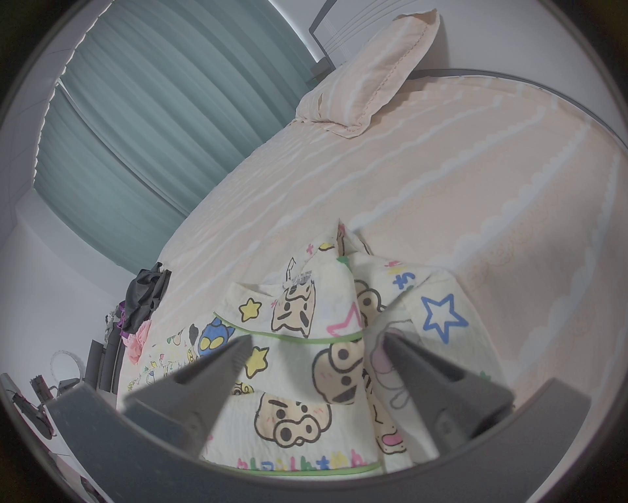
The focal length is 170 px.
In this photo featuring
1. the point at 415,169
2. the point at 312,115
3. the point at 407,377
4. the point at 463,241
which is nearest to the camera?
the point at 407,377

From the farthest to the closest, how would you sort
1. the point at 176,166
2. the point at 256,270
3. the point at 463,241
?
the point at 176,166, the point at 256,270, the point at 463,241

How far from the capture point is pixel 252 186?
1.433 feet

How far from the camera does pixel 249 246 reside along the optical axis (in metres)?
0.250

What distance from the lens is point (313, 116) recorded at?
0.459m

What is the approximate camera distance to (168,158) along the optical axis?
1053 millimetres

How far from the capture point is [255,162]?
0.656 metres

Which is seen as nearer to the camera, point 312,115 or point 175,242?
point 312,115

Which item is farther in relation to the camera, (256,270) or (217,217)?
(217,217)

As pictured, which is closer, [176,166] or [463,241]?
[463,241]

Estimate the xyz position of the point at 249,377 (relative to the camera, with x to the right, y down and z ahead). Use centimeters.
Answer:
(-4.6, 9.0, 9.9)

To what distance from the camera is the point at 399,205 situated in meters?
0.143

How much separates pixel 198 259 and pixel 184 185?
1.391 metres

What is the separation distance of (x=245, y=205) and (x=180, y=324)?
29.1cm

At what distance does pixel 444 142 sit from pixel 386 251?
171 millimetres

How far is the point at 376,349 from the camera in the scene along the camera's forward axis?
8.8 centimetres

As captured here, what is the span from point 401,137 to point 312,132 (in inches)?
12.43

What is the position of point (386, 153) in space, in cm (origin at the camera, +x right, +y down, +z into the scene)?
(9.9, -13.3, 19.9)

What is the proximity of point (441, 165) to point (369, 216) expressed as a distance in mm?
99

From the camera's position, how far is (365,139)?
0.832 feet

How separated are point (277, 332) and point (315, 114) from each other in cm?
57.2

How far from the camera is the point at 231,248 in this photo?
288mm

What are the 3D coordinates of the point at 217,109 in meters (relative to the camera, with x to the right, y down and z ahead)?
(-0.740, -1.080, 0.937)
